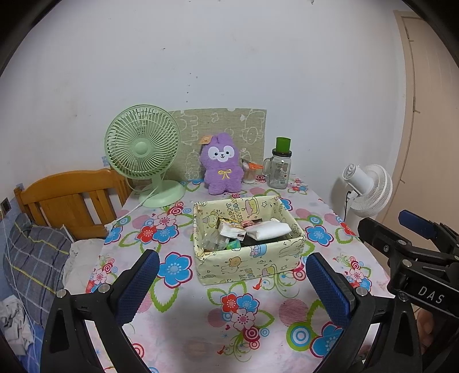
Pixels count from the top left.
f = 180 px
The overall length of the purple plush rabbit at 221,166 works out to 21.8 centimetres.
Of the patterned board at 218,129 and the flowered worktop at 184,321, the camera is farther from the patterned board.
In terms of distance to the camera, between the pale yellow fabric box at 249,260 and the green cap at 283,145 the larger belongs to the green cap.
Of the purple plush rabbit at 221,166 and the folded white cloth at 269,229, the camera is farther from the purple plush rabbit.
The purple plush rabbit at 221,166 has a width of 13.3 centimetres.
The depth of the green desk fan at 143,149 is 40.0 centimetres.
